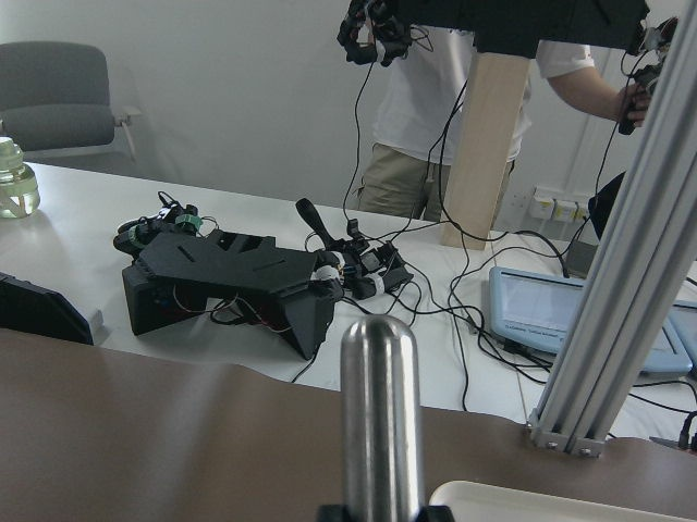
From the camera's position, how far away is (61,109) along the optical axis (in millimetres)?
2058

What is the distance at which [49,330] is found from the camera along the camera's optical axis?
1.952ft

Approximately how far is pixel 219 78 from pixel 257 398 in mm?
2057

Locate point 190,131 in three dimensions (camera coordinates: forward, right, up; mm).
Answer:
(2416, -758, 635)

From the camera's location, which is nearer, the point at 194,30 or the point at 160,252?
the point at 160,252

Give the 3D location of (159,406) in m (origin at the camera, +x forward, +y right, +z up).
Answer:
(0.506, -0.189, -0.142)

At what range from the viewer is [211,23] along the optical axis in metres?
2.153

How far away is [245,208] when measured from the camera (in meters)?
1.146

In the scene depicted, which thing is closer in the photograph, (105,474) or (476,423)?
(105,474)

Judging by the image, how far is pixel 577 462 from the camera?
49.0 cm

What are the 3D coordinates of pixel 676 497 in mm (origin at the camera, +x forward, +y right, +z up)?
(467, 305, -218)

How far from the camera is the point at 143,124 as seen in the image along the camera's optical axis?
2.427 m

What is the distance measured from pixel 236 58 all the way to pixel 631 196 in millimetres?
2143

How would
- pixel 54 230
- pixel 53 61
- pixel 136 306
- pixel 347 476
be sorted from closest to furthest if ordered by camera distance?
pixel 347 476, pixel 136 306, pixel 54 230, pixel 53 61

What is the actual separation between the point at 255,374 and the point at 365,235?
0.555 metres

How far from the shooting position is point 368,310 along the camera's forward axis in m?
0.855

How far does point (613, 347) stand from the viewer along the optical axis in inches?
17.20

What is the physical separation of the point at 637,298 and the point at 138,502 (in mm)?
443

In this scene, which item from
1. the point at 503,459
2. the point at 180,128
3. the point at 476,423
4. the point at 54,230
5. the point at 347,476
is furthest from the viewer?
the point at 180,128

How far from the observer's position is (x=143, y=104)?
7.798ft

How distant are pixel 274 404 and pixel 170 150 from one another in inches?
87.72

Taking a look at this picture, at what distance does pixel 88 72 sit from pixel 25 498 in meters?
2.071

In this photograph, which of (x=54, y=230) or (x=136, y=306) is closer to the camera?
(x=136, y=306)
